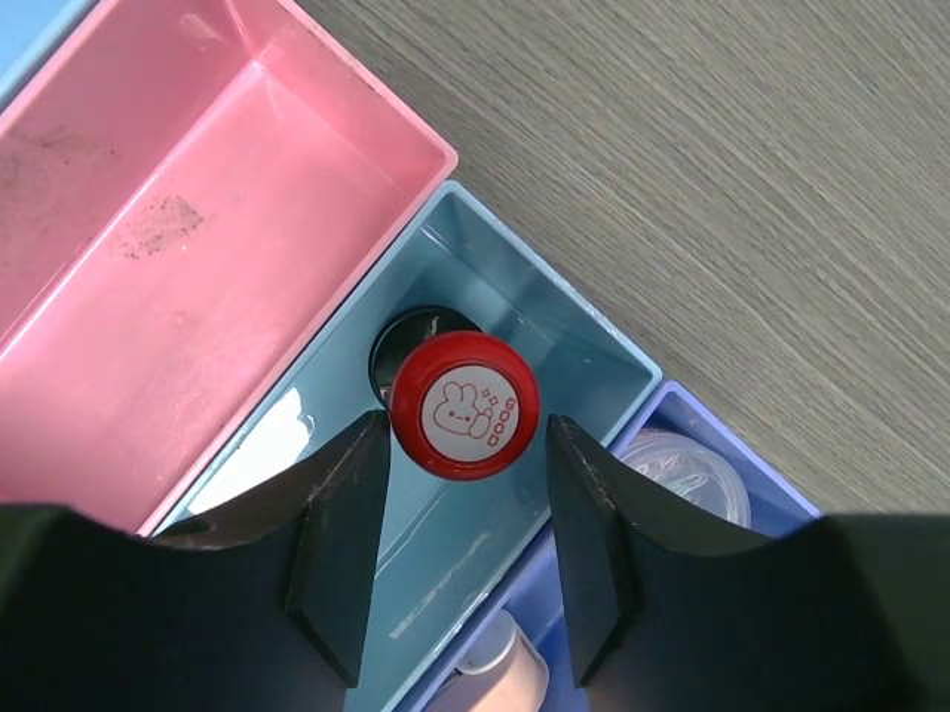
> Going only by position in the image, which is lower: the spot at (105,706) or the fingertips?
the spot at (105,706)
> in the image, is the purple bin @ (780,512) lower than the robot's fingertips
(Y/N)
Y
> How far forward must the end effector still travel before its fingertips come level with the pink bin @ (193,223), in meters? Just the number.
0.071
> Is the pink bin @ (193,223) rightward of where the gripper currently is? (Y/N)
N
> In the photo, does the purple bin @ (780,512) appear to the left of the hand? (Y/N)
N
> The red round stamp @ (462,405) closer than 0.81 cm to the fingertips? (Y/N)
N
